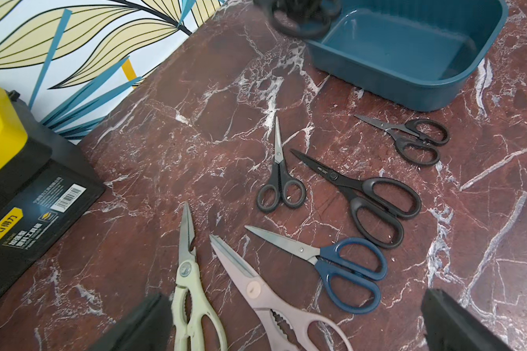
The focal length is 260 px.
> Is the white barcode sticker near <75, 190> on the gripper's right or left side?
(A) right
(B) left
B
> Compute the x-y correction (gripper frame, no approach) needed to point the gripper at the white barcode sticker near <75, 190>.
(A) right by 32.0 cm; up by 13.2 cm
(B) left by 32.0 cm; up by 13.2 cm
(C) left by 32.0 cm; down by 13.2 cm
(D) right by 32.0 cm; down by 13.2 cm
C
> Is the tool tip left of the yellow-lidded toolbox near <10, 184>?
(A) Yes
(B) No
B
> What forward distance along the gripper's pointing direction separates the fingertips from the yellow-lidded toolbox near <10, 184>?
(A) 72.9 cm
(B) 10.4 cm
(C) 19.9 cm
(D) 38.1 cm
C
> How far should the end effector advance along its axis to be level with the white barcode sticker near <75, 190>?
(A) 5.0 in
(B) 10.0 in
B
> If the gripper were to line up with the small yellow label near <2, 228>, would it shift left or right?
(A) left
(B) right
A
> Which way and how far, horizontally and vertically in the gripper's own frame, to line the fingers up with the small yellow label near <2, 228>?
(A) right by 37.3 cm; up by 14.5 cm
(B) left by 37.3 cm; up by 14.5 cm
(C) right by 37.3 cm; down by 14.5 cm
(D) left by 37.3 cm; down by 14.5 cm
D
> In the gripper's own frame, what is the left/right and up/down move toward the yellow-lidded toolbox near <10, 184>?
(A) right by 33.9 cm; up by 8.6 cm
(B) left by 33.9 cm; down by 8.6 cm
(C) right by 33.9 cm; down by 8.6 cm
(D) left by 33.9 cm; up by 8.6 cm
B
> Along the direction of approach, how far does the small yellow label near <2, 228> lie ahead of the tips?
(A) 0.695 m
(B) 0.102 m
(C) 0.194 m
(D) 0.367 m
C
